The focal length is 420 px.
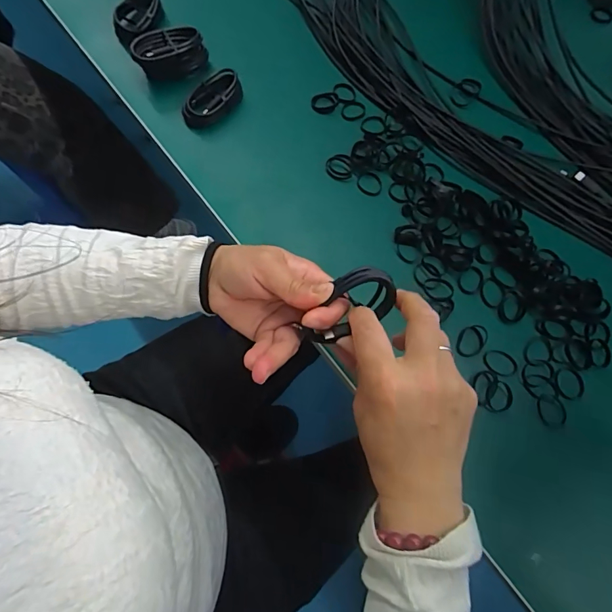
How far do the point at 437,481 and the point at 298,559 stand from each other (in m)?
0.275

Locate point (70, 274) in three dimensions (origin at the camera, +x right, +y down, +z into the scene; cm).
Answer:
(-18.2, -2.4, 32.3)

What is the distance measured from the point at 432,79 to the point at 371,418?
41.5 cm

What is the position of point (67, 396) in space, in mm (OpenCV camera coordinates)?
(-128, 49, 224)

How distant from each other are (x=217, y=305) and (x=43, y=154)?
2.212 feet

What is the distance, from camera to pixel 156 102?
46.4 cm

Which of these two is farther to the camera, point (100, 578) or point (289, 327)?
point (289, 327)

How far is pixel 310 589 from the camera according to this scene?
0.483 meters

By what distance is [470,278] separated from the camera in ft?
1.304

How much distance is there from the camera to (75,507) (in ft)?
0.618

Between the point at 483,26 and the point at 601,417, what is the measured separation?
48.0 cm

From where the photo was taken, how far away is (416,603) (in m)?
0.217

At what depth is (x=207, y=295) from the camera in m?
0.335

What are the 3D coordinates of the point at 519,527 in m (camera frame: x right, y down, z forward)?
(0.226, 0.234, 0.441)

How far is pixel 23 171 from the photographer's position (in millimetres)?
809

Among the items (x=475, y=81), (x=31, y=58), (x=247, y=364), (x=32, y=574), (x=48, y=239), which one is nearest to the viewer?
(x=32, y=574)

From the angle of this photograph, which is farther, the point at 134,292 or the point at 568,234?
the point at 568,234

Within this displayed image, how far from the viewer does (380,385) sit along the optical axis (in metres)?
0.245

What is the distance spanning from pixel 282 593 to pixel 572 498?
328mm

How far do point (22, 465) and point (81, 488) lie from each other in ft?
0.089

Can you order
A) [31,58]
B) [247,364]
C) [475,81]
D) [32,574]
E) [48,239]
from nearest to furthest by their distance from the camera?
1. [32,574]
2. [247,364]
3. [48,239]
4. [475,81]
5. [31,58]

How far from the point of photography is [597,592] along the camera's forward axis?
383 millimetres

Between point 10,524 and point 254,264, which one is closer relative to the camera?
point 10,524
